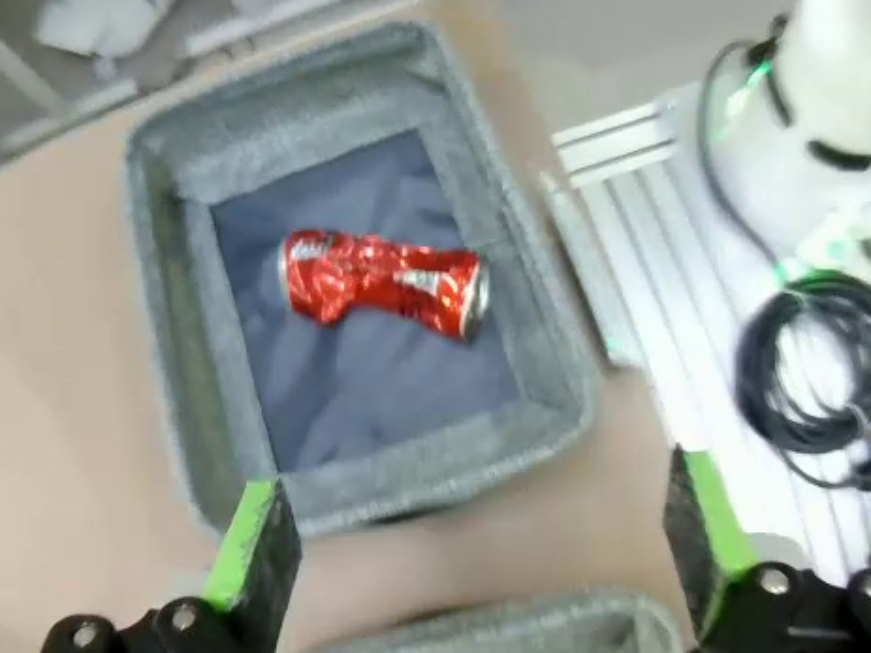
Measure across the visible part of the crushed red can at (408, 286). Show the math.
Actual size ~ 12.3 cm
Edge pixels: (281, 271), (486, 296)
Size in pixels = sqrt((486 - 281)**2 + (296 - 271)**2) = 207 px
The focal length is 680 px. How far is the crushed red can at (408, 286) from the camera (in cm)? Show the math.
Distance = focal length * actual size / size in pixels = 680 * 12.3 / 207 = 40.4 cm
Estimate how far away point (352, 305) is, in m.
0.421
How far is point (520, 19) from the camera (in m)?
1.405
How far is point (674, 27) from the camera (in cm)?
131.3
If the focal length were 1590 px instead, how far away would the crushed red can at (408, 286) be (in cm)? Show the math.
Distance = focal length * actual size / size in pixels = 1590 * 12.3 / 207 = 94.5 cm
